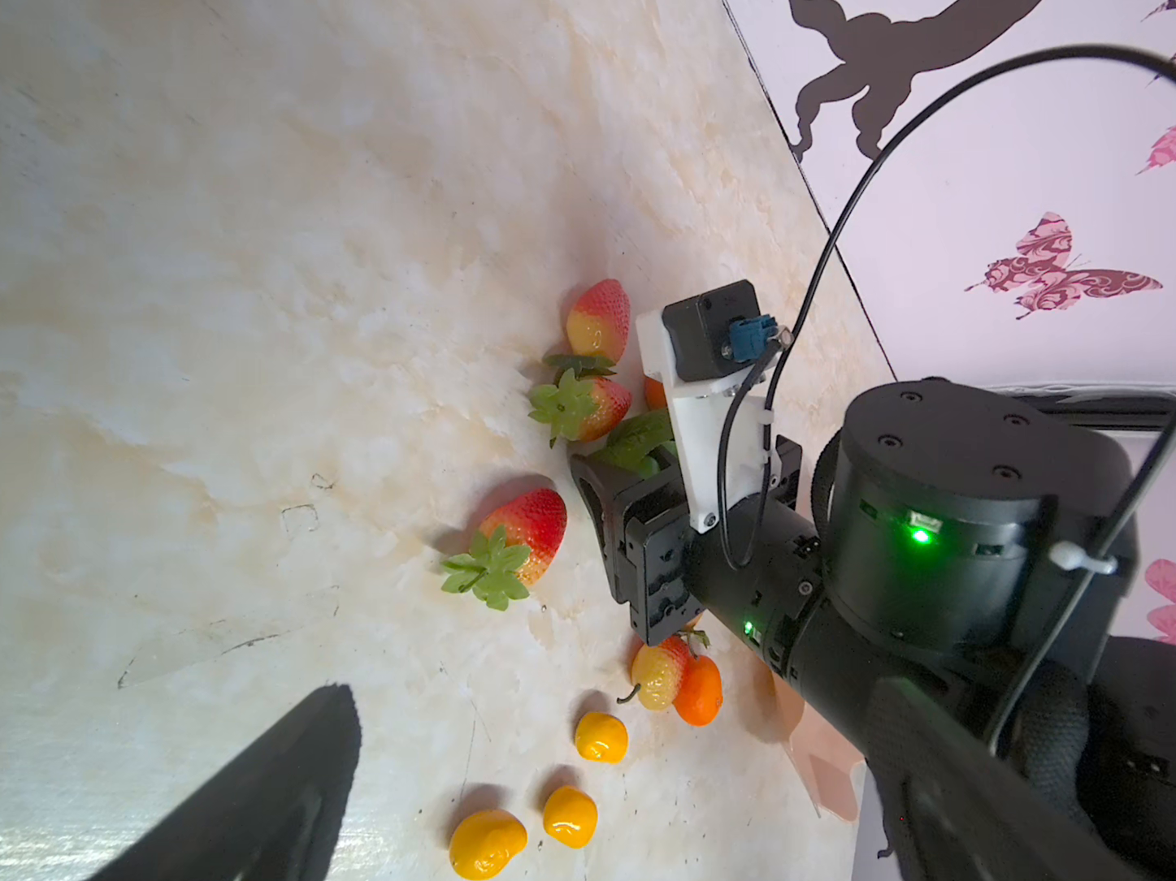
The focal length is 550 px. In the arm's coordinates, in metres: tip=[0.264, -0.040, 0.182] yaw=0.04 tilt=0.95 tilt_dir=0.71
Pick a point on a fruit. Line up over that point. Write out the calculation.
Fruit: pixel (488, 841)
Where the gripper would land: (280, 572)
Offset right in the image ≈ 0.087 m
Offset up in the image ≈ -0.128 m
Image right, in the arm's axes = (cos(yaw), sin(yaw)) = (cos(0.04), sin(0.04)) = (0.999, 0.040)
Image up, in the arm's axes = (-sin(yaw), cos(yaw)) = (-0.040, 0.999)
Move = offset right * image right + offset up * image up = 0.087 * (0.999, 0.040) + (-0.128) * (-0.040, 0.999) = (0.092, -0.124) m
Goal = tip + move = (0.264, -0.040) + (0.092, -0.124) = (0.356, -0.164) m
Length of the move = sqrt(0.092^2 + (-0.124)^2) = 0.154 m
Lined up before the move (within 0.02 m)? 0.154 >= 0.02, so no
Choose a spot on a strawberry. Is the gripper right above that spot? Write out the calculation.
Strawberry: pixel (575, 404)
Where the gripper would land: (280, 572)
Offset right in the image ≈ 0.124 m
Offset up in the image ≈ 0.064 m
Image right, in the arm's axes = (cos(yaw), sin(yaw)) = (cos(0.04), sin(0.04)) = (0.999, 0.040)
Image up, in the arm's axes = (-sin(yaw), cos(yaw)) = (-0.040, 0.999)
Move = offset right * image right + offset up * image up = 0.124 * (0.999, 0.040) + 0.064 * (-0.040, 0.999) = (0.121, 0.069) m
Goal = tip + move = (0.264, -0.040) + (0.121, 0.069) = (0.385, 0.029) m
Length of the move = sqrt(0.121^2 + 0.069^2) = 0.139 m
Lined up (within 0.02 m)? 0.139 >= 0.02, so no
